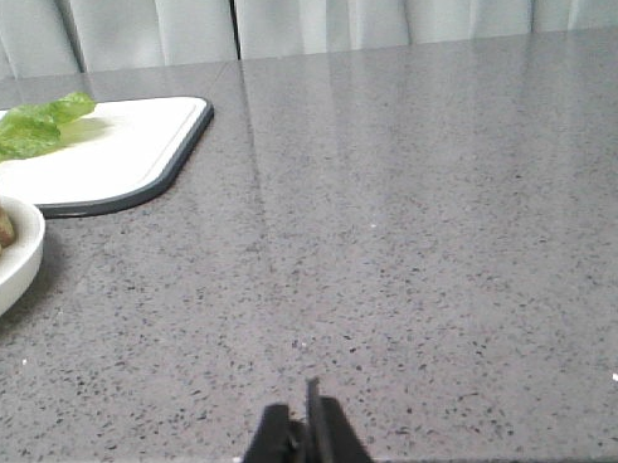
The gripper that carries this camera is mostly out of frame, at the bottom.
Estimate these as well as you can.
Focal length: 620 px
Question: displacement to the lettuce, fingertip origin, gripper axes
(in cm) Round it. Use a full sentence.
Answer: Travel 21 cm to the left, 1 cm up and 39 cm forward.

